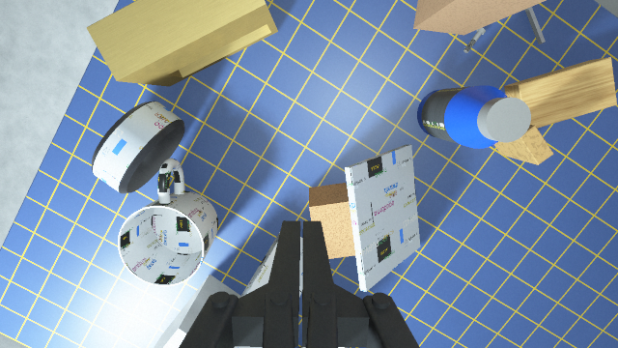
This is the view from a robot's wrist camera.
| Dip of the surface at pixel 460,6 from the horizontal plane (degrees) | 90° |
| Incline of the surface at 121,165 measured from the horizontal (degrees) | 8° |
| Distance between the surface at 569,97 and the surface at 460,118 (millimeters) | 148 mm |
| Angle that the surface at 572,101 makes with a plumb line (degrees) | 90° |
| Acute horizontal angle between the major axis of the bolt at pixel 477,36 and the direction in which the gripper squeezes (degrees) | 56° |
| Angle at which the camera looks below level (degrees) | 78° |
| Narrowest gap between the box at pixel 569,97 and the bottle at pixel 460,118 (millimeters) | 42 mm |
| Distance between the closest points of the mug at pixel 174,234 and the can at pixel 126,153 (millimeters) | 6 mm |
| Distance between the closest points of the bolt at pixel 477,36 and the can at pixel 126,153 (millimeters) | 276 mm |
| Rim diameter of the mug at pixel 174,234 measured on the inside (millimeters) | 74 mm |
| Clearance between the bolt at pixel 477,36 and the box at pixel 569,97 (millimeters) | 51 mm |
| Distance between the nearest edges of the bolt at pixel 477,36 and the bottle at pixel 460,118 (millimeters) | 37 mm |
